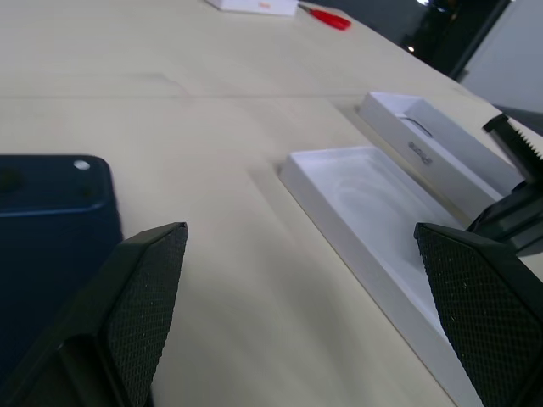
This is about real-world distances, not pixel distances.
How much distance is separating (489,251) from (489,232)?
0.123 metres

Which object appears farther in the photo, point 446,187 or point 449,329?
point 446,187

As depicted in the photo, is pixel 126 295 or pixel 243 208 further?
pixel 243 208

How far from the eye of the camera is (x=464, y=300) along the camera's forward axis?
0.249 ft

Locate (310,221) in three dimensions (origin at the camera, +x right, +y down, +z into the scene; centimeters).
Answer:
(2.5, 1.1, 21.8)

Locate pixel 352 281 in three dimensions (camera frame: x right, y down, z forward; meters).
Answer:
(0.046, 0.043, 0.190)

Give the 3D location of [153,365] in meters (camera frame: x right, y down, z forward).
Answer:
(-0.026, 0.036, 0.074)

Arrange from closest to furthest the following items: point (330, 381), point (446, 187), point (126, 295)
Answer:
point (126, 295) → point (330, 381) → point (446, 187)

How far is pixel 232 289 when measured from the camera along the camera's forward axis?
0.529 ft

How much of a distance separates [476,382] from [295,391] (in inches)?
3.24

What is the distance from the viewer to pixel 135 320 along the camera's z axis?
65mm

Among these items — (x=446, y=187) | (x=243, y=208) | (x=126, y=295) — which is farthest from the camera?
(x=446, y=187)

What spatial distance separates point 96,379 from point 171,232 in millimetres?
40

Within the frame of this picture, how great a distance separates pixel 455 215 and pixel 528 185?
7.9 centimetres

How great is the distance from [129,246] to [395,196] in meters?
0.222

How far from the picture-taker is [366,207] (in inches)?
9.26

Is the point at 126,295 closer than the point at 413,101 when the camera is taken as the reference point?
Yes

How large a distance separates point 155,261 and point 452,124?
0.372m

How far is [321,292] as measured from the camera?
6.97 inches

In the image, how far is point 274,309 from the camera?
161mm

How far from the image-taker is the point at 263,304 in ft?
0.528

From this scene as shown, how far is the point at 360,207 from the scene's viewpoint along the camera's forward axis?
0.233m

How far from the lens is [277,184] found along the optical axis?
0.776 feet
